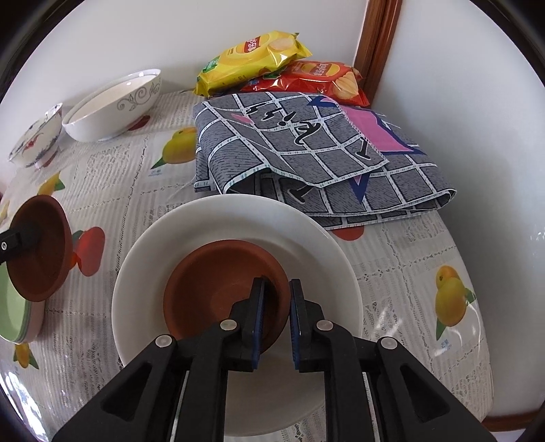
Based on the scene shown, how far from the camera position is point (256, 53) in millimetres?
224

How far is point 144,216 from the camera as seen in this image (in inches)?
6.60

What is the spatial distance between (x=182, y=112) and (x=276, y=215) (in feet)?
0.93

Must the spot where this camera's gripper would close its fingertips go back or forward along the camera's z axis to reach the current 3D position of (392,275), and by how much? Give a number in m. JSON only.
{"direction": "forward", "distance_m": 0.031}

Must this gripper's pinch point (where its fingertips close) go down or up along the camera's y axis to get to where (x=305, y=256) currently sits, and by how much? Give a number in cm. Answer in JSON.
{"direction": "up", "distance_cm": 2.3}

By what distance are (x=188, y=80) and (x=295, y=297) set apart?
0.47 meters

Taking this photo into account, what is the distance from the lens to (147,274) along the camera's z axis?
9.5cm

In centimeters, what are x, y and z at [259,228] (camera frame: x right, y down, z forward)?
(-1.0, -0.2, 11.8)

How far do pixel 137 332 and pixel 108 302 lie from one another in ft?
0.27

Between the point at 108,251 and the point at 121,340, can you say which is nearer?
the point at 121,340

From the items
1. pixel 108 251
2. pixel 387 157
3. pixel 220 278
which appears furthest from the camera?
pixel 387 157

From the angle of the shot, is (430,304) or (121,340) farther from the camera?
(430,304)

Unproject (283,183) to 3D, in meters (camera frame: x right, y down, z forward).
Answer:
(0.006, -0.040, 0.169)

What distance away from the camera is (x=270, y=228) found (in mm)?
117

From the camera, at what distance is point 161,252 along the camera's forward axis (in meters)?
0.10

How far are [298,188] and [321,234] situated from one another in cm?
7.5

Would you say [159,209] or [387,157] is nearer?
[159,209]

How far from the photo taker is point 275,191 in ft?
0.53

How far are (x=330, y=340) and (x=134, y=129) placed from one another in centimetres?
36.7

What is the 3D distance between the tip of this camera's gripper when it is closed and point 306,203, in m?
0.07

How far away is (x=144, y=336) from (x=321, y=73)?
37.0 cm

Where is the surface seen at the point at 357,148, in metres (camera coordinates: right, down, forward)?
(0.086, -0.089, 0.199)

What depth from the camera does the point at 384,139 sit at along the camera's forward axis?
20.7cm

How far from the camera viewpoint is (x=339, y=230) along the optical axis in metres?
0.18

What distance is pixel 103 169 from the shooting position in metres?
0.20

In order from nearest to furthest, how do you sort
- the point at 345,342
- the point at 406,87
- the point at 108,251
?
the point at 345,342
the point at 108,251
the point at 406,87

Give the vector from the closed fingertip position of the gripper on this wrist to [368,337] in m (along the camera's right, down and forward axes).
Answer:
(0.067, 0.043, 0.003)
